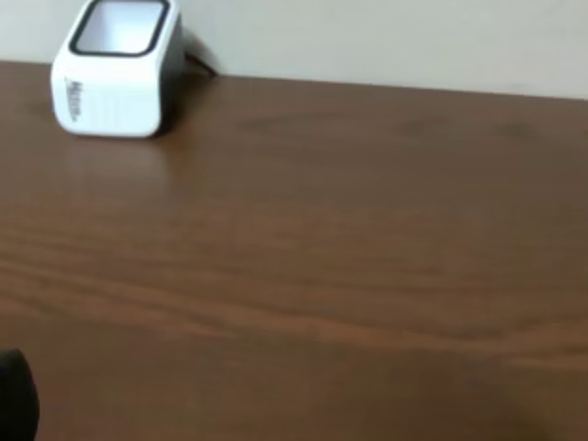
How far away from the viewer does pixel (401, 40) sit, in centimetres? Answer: 58.2 centimetres
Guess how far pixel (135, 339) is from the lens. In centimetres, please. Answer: 33.3 centimetres
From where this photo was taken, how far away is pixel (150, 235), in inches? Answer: 16.0 inches
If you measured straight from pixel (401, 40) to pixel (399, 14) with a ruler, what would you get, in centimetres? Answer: 2.7 centimetres
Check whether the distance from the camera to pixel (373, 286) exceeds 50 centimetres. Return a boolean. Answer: false
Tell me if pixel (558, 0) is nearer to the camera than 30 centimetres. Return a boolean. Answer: false
